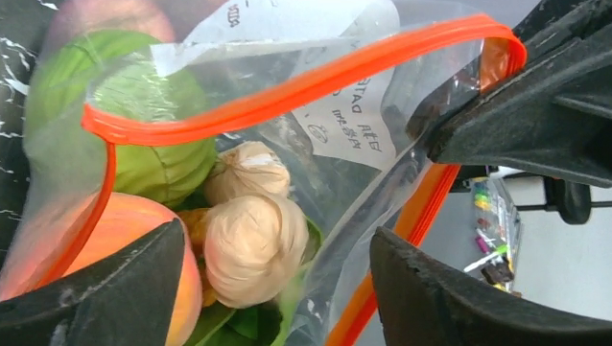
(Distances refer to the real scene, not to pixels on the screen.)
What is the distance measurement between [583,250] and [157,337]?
2.875m

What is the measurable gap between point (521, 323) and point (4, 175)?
0.302 m

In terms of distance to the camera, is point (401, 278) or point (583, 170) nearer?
point (401, 278)

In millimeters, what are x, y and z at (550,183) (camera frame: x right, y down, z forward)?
(1095, 49, 1924)

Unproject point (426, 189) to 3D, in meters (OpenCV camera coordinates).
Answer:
(0.039, 0.005, 0.138)

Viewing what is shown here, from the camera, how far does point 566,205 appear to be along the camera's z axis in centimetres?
182.9

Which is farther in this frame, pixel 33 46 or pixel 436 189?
pixel 33 46

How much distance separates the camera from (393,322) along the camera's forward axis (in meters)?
0.119

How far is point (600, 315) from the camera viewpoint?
2269mm

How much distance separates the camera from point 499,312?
73 mm

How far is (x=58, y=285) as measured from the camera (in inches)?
3.39

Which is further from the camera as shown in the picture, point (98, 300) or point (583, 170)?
point (583, 170)

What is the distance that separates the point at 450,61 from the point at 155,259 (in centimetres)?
9.7

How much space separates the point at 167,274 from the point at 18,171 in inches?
8.00

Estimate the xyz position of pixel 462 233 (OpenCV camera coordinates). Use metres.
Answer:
(0.285, 0.111, 0.772)

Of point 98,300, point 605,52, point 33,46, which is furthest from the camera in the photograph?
point 33,46

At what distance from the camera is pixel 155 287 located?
11.7cm

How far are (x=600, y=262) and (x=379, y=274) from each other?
281.3 centimetres

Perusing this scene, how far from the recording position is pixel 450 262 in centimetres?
72.0

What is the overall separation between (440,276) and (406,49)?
0.178 feet

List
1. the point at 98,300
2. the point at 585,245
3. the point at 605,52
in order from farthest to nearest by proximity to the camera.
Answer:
the point at 585,245, the point at 605,52, the point at 98,300

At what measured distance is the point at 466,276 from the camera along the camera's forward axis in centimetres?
9.8

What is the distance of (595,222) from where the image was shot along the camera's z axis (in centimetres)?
249.9
